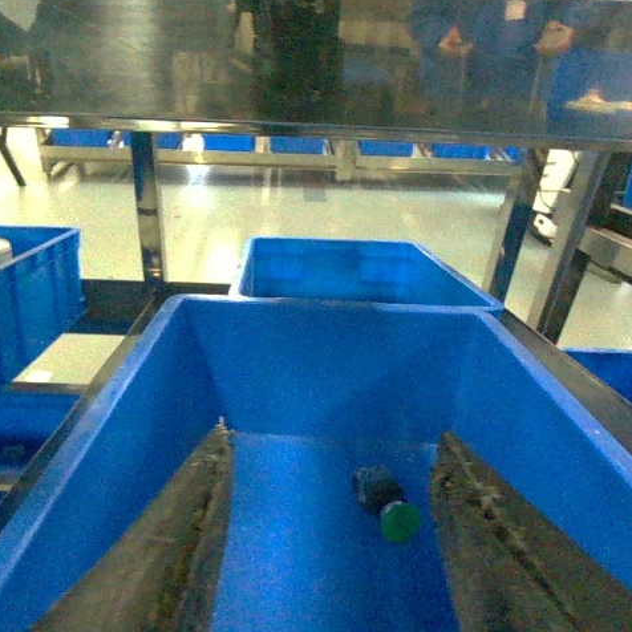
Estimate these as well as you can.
- From fingertips to the green button at column 389, row 506, what's the distance?
- 41.1 cm
